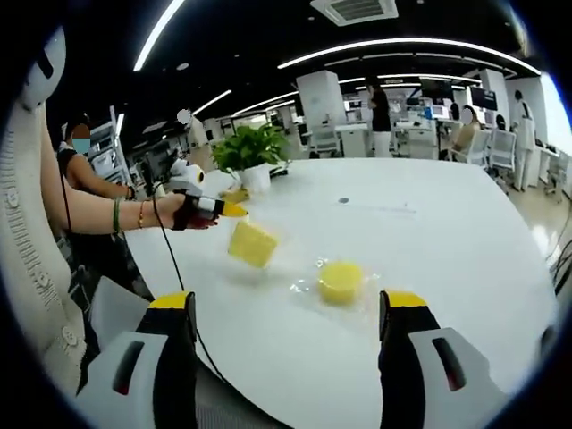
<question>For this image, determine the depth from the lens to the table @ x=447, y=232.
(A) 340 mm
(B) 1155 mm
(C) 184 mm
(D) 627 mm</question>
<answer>A</answer>
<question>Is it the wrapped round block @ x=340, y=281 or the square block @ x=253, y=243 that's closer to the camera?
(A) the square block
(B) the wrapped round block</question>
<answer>B</answer>
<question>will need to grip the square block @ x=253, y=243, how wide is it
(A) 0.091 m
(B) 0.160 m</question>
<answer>A</answer>
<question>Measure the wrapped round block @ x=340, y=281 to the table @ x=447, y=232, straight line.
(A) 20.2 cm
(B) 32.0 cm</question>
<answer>B</answer>
